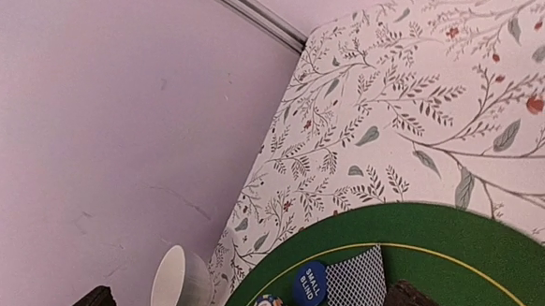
Operator: Keeping the blue disc seen at x=311, y=279 visible while masking the white cup seen at x=182, y=289, from which side of the image should a card slide in: right or left?
Robot: left
Operator: To put a marker next to the blue disc seen at x=311, y=279 on the side farthest from the white cup seen at x=182, y=289, should it go on the right or left of the blue disc seen at x=311, y=279 in the photo?
Robot: right
